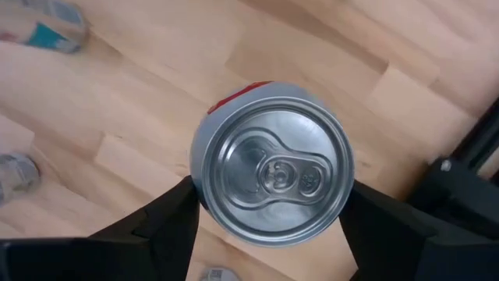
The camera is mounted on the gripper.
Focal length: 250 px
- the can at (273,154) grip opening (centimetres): 5.5
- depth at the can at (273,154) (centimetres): 8.7
